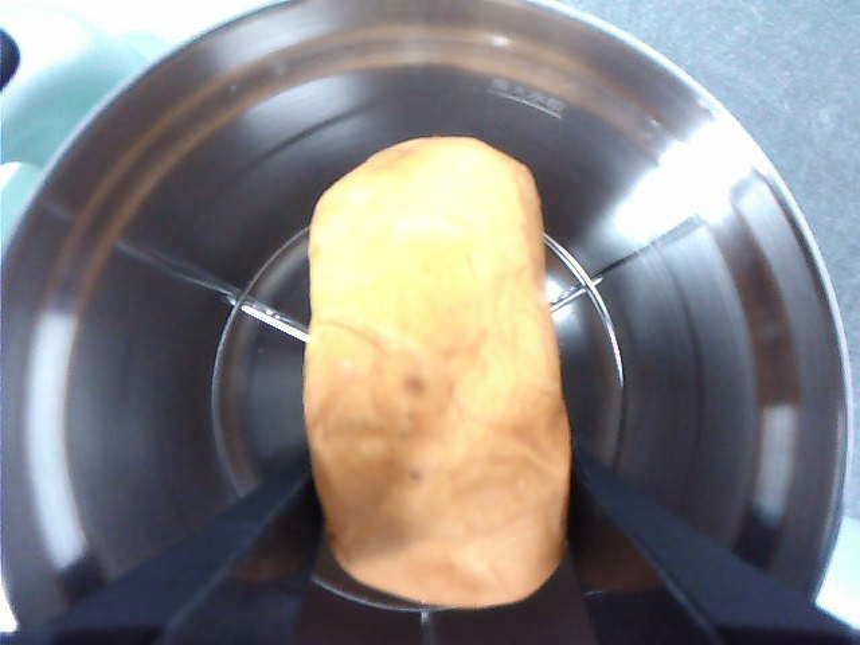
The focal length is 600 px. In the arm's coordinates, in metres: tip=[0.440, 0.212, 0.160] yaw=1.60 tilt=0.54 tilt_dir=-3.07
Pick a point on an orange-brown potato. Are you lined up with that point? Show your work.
Orange-brown potato: pixel (432, 363)
Going straight down, the gripper lands at: (445, 466)
Gap right in the picture ≈ -0.002 m
Gap up in the picture ≈ 0.018 m
Picture right, in the arm's axes = (cos(yaw), sin(yaw)) = (cos(1.60), sin(1.60)) = (-0.029, 1.000)
Picture up, in the arm's axes = (-sin(yaw), cos(yaw)) = (-1.000, -0.029)
Move = gap right · picture right + gap up · picture up = -0.002 · (-0.029, 1.000) + 0.018 · (-1.000, -0.029) = (-0.018, -0.003) m
Goal = tip + move = (0.440, 0.212) + (-0.018, -0.003) = (0.422, 0.209) m
Length of the move = √((-0.018)² + (-0.003)²) = 0.018 m
Lined up (within 0.02 m)? 0.018 < 0.02, so yes
